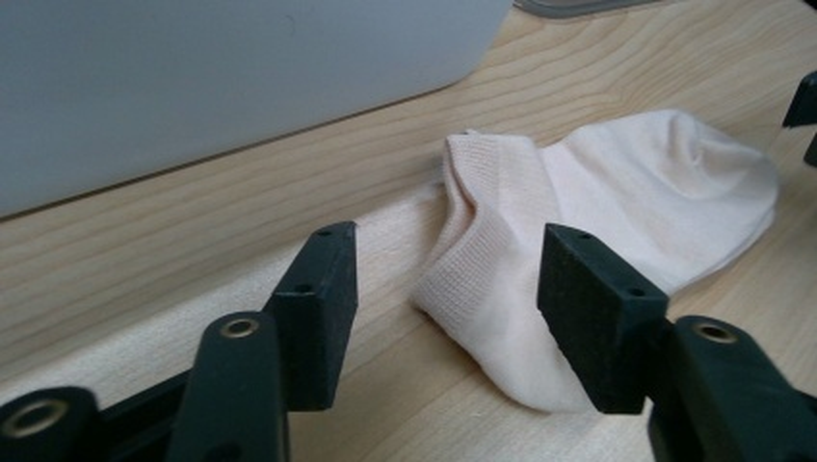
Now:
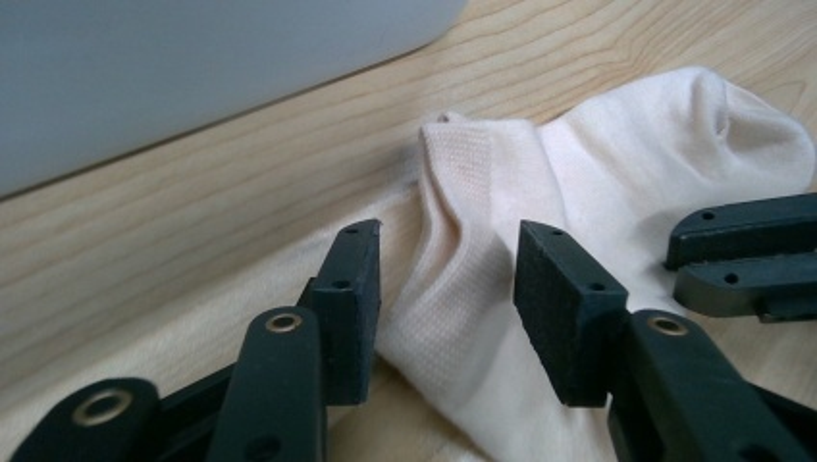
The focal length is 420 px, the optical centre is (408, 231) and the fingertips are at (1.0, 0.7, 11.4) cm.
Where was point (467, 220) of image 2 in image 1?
[481, 201]
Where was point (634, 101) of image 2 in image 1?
[621, 130]
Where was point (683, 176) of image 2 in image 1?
[665, 189]
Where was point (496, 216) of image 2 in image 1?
[503, 206]
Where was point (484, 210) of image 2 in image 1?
[494, 201]
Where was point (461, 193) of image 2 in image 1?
[476, 185]
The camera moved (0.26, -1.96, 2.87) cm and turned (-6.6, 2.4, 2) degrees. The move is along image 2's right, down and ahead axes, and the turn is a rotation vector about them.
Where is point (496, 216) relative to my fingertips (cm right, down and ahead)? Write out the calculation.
Same point in image 1: (503, 206)
Lens distortion: small
Corrected for the turn = (503, 206) rotated by (6.6, -2.4, -2) degrees = (484, 154)
Disparity in y = 154 - 216 = -62 px
Pixels from centre = 154 - 231 = -77 px
Depth = (focal length · move down - pixels from centre · move ahead) / disparity = (420 · (-1.96) - (-77) · 2.87) / (-62) = (-823.2 - (-220.99)) / (-62) = -602.21 / (-62) = 9.7 cm
Right of the camera = (x - centre x) · depth / focal length = (496 - 408) · 9.7 / 420 = 2.0 cm
Down from the camera = (y - centre y) · depth / focal length = (216 - 231) · 9.7 / 420 = -0.3 cm
From the fingertips = (right, down, depth) - fingertips = (2.0, -0.3, 9.7) - (1.0, 0.7, 11.4) = (1.0, -1.0, -1.7) cm
Between the fingers? maybe
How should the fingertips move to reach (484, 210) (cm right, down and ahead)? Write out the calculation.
Same point in image 1: (494, 201)
Lens distortion: small
Corrected for the turn = (494, 201) rotated by (6.6, -2.4, -2) degrees = (475, 149)
Disparity in y = 149 - 210 = -61 px
Pixels from centre = 149 - 231 = -82 px
Depth = (focal length · move down - pixels from centre · move ahead) / disparity = (420 · (-1.96) - (-82) · 2.87) / (-61) = (-823.2 - (-235.34)) / (-61) = -587.86 / (-61) = 9.6 cm
Right of the camera = (x - centre x) · depth / focal length = (484 - 408) · 9.6 / 420 = 1.7 cm
Down from the camera = (y - centre y) · depth / focal length = (210 - 231) · 9.6 / 420 = -0.5 cm
From the fingertips = (right, down, depth) - fingertips = (1.7, -0.5, 9.6) - (1.0, 0.7, 11.4) = (0.7, -1.2, -1.8) cm
Between the fingers? maybe
